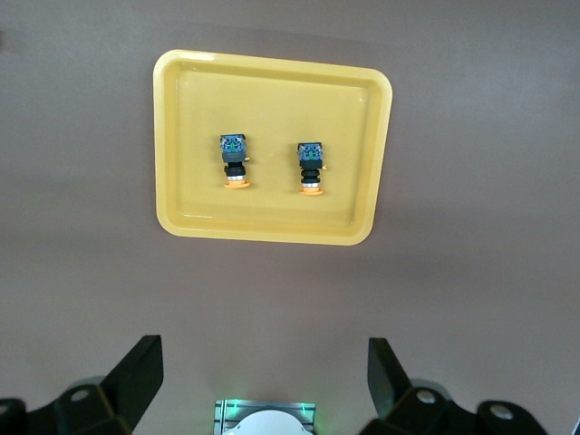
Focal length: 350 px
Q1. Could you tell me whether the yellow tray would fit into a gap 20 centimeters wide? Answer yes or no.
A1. no

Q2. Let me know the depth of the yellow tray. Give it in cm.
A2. 56.8 centimeters

